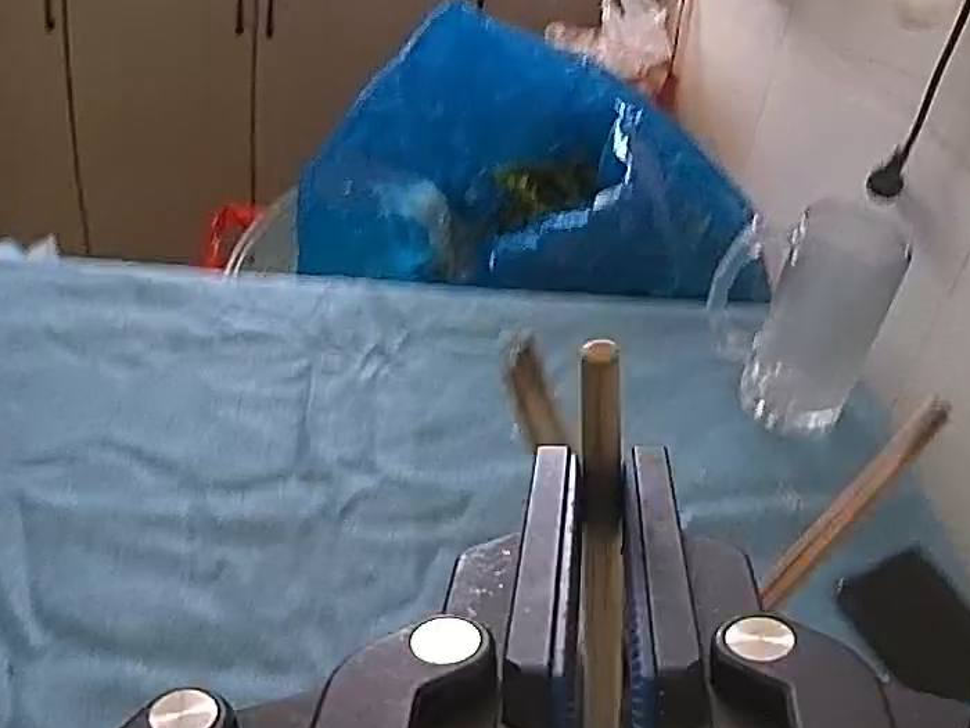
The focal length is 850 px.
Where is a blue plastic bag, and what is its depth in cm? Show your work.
Pixel: (398, 203)
Endpoints: (333, 134), (712, 161)
Size in the image = √((712 − 333)² + (161 − 134)²) = 380 px
True size ≈ 38.7 cm
Depth = focal length × true size ÷ size in the image = 850 × 38.7 ÷ 380 = 86.6 cm
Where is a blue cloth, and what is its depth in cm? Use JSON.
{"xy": [128, 484], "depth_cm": 42.3}
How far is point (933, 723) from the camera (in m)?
0.067
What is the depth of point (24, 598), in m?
0.340
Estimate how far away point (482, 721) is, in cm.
7.3
